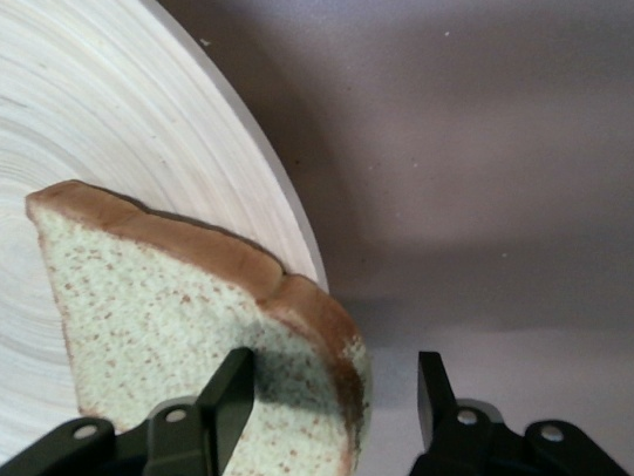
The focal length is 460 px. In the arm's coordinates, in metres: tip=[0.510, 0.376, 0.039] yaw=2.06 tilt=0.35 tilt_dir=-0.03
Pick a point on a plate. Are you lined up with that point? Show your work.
Plate: pixel (109, 100)
Going straight down, the gripper lands at: (338, 373)
Offset right in the image ≈ -0.075 m
Offset up in the image ≈ 0.095 m
Image right, in the arm's axes = (cos(yaw), sin(yaw)) = (cos(2.06), sin(2.06)) = (-0.470, 0.883)
Image up, in the arm's axes = (-sin(yaw), cos(yaw)) = (-0.883, -0.470)
Move = offset right * image right + offset up * image up = -0.075 * (-0.470, 0.883) + 0.095 * (-0.883, -0.470) = (-0.049, -0.111) m
Goal = tip + move = (0.510, 0.376) + (-0.049, -0.111) = (0.461, 0.265) m
Distance to move = sqrt((-0.049)^2 + (-0.111)^2) = 0.121 m
Lined up (within 0.02 m)? 0.121 >= 0.02, so no
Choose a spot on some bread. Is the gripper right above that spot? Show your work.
Bread: pixel (158, 293)
Going straight down, the gripper lands at: (338, 373)
Offset right in the image ≈ -0.060 m
Offset up in the image ≈ 0.033 m
Image right, in the arm's axes = (cos(yaw), sin(yaw)) = (cos(2.06), sin(2.06)) = (-0.470, 0.883)
Image up, in the arm's axes = (-sin(yaw), cos(yaw)) = (-0.883, -0.470)
Move = offset right * image right + offset up * image up = -0.060 * (-0.470, 0.883) + 0.033 * (-0.883, -0.470) = (-0.001, -0.068) m
Goal = tip + move = (0.510, 0.376) + (-0.001, -0.068) = (0.509, 0.308) m
Distance to move = sqrt((-0.001)^2 + (-0.068)^2) = 0.068 m
Lined up (within 0.02 m)? 0.068 >= 0.02, so no
